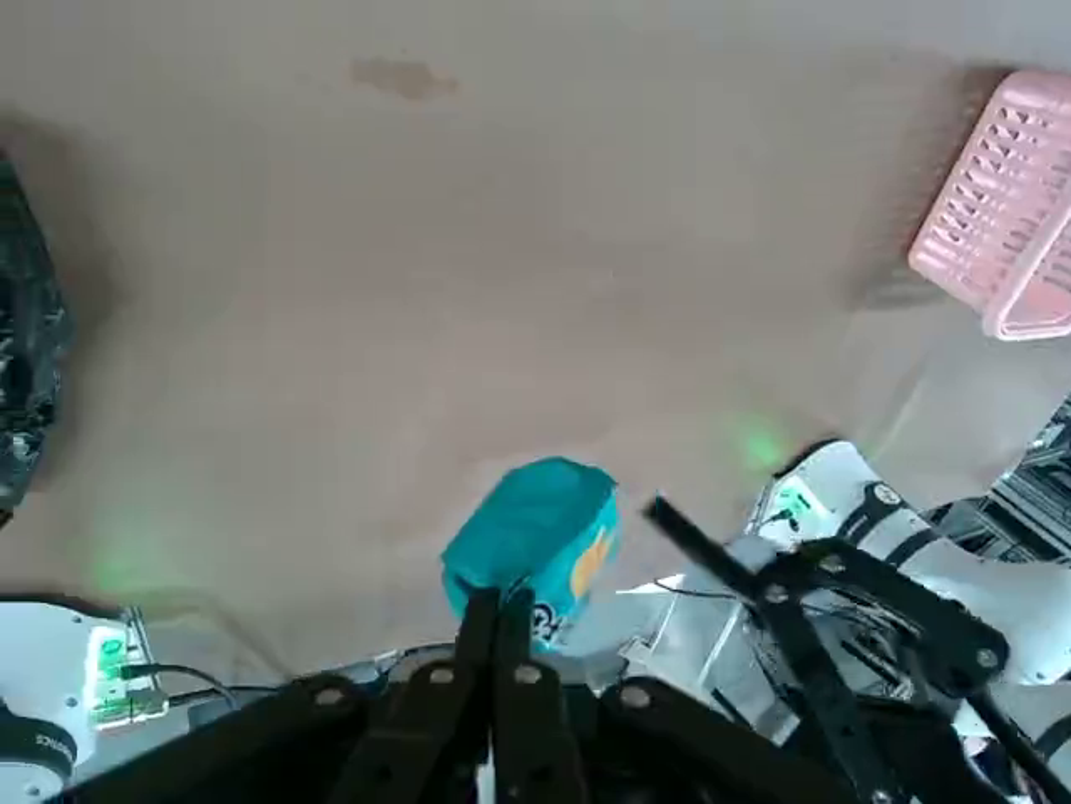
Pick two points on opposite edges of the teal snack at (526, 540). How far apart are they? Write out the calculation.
True size ≈ 3.6 cm
Edges: (477, 509), (591, 582)
Apparent size = √((591 − 477)² + (582 − 509)²) = 135 px
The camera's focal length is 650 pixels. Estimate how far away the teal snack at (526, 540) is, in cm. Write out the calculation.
Distance = focal length × true size ÷ apparent size = 650 × 3.6 ÷ 135 = 17.3 cm
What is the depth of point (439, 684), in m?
0.106
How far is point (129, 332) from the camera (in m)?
0.480
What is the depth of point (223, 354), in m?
0.521
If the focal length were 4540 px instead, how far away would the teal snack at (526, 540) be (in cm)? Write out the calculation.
Distance = focal length × true size ÷ apparent size = 4540 × 3.6 ÷ 135 = 121.1 cm
